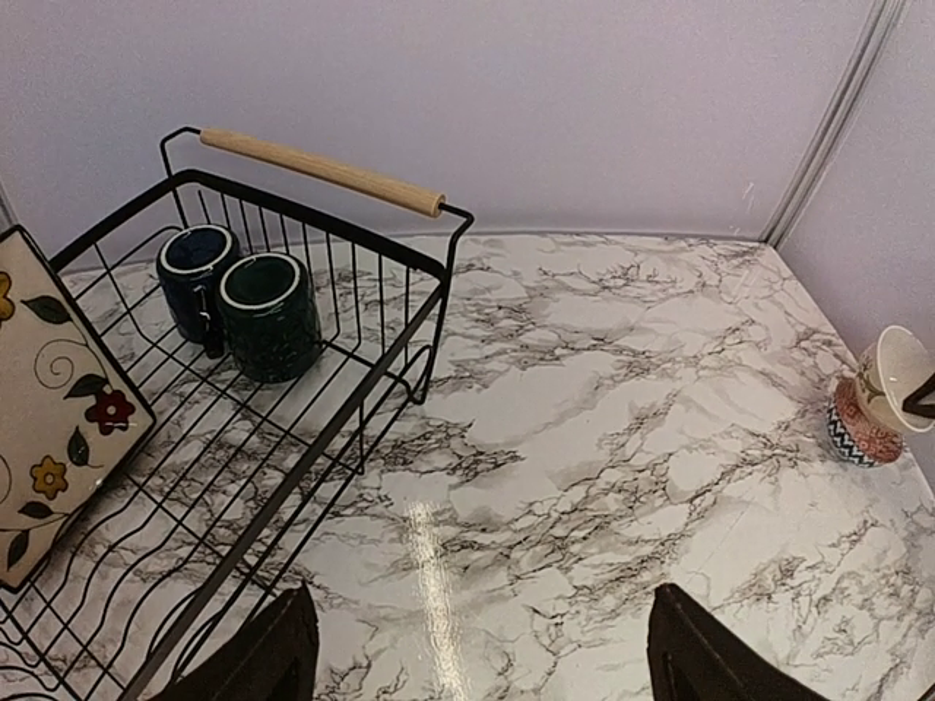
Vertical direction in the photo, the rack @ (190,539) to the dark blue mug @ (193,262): up.
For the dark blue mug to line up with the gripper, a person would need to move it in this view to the right.
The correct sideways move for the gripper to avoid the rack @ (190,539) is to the right.
